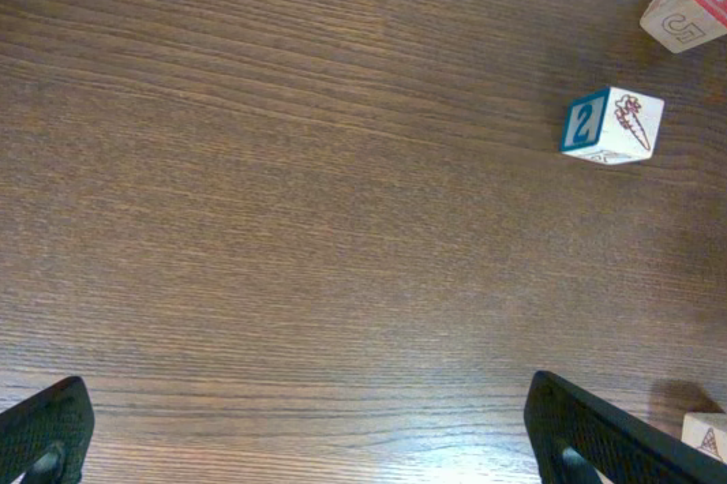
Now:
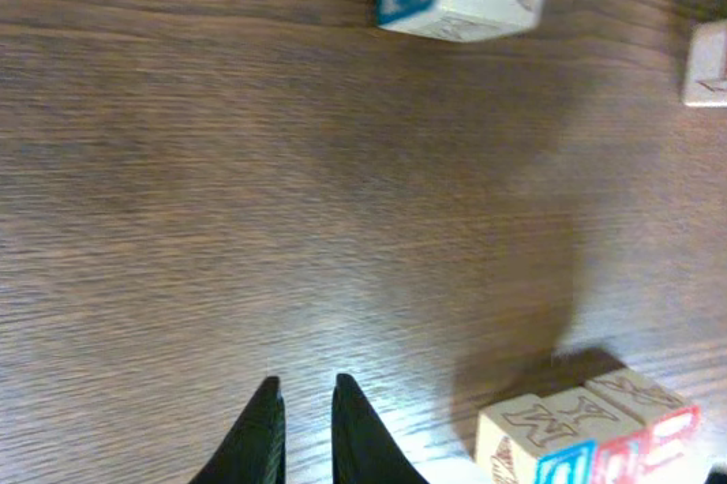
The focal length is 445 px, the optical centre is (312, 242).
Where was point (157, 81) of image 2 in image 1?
[452, 166]
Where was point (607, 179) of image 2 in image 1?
[708, 260]
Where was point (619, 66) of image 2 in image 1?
[713, 188]
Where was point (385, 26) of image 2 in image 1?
[565, 152]
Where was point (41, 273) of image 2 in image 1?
[381, 246]
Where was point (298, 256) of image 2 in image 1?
[503, 266]
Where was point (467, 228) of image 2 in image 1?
[605, 272]
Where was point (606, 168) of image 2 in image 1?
[707, 252]
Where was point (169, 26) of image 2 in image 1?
[462, 143]
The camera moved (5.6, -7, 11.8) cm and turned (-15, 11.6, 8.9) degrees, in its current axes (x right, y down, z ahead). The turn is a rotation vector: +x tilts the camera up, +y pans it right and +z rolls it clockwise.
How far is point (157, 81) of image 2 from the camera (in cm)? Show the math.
Match in image 1: (452, 166)
Lens distortion: small
Without the rotation = (452, 166) rotated by (15, -11.6, -8.9) degrees = (342, 28)
Parallax in x = 342 - 157 = 185 px
Pixels from centre = 342 - 312 = 30 px
Depth = (focal length * move right - pixels from centre * move ahead) / parallax = (445 * 5.6 - 30 * 11.8) / 185 = (2492 - 354) / 185 = 2138 / 185 = 11.6 cm
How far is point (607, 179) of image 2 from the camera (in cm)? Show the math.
Match in image 1: (708, 260)
Lens distortion: small
Without the rotation = (708, 260) rotated by (15, -11.6, -8.9) degrees = (571, 98)
Parallax in y = 98 - 179 = -81 px
Pixels from centre = 98 - 242 = -144 px
Depth = (focal length * move down - pixels from centre * move ahead) / parallax = (445 * (-7) - (-144) * 11.8) / (-81) = (-3115 - (-1699.2)) / (-81) = -1415.8 / (-81) = 17.5 cm
